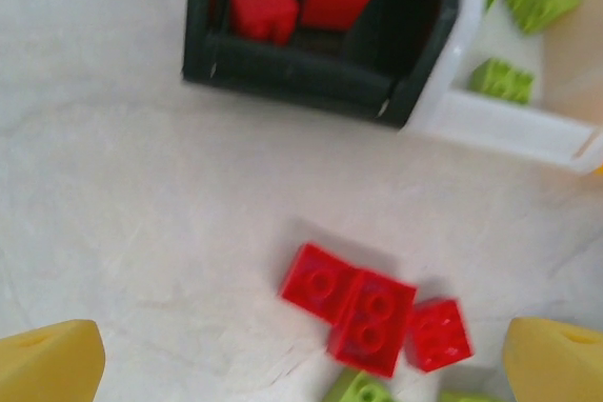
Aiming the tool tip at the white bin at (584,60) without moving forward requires 177 mm right and 31 mm up.
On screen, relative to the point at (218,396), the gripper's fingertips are higher.
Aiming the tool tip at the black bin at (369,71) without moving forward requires 36 mm right and 32 mm up.
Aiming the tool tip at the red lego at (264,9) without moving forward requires 18 mm left and 60 mm up.
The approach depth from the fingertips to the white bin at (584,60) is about 193 mm.
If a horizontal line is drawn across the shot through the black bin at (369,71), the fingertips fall below it.
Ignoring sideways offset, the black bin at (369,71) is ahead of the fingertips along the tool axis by 147 mm.
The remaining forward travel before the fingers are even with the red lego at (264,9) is 167 mm.
